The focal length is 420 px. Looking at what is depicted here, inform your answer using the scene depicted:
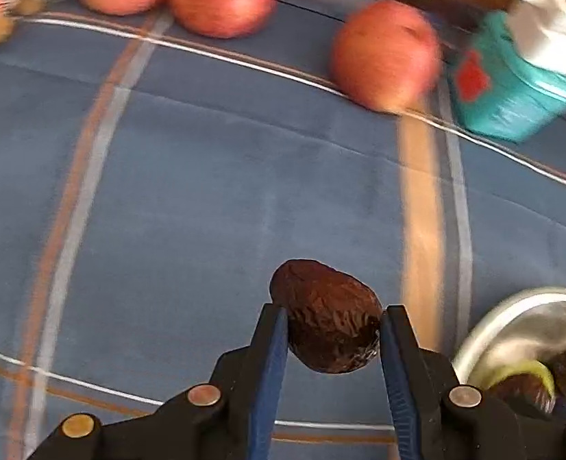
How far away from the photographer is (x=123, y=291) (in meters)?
0.203

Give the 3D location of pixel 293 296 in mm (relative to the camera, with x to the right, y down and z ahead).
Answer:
(3, 20, 124)

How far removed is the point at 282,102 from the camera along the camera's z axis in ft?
0.877

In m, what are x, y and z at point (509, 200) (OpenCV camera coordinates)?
(0.174, -0.021, 0.291)

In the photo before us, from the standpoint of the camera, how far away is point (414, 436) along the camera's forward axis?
0.229 ft

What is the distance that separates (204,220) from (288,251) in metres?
0.048

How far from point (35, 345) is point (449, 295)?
0.236 meters

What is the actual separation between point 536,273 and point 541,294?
4.1 cm

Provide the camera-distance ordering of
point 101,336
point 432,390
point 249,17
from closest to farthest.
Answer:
point 432,390
point 101,336
point 249,17

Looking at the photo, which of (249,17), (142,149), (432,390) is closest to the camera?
(432,390)

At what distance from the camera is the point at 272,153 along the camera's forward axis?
0.250 metres

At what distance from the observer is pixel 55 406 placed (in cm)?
17.2

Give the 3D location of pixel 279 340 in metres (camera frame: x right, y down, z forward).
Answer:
(-0.001, 0.028, 0.105)

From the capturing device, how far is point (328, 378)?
21.3cm

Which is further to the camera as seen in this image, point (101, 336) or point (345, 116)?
point (345, 116)

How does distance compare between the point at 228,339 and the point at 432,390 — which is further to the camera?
the point at 228,339

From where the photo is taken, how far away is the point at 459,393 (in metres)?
0.075

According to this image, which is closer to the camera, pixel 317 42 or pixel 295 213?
pixel 295 213

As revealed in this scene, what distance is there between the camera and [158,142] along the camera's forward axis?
233 mm

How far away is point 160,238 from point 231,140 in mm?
73

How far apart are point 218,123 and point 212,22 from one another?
2.94 inches

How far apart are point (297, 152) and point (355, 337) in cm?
15.7

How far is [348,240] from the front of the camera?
241mm
